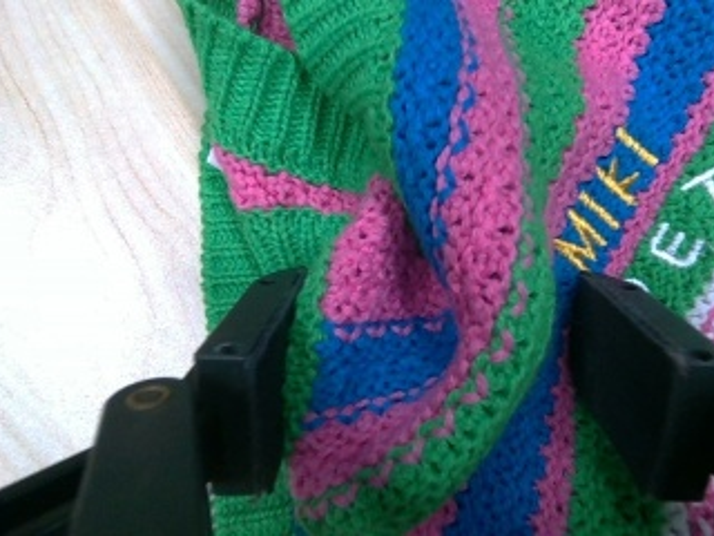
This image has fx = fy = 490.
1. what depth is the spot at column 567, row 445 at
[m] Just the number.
0.081
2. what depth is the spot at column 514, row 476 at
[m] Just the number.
0.078
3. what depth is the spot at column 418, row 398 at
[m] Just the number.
0.073
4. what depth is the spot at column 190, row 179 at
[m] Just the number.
0.116
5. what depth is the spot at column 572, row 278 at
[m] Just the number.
0.086
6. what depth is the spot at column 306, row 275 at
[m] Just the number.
0.086
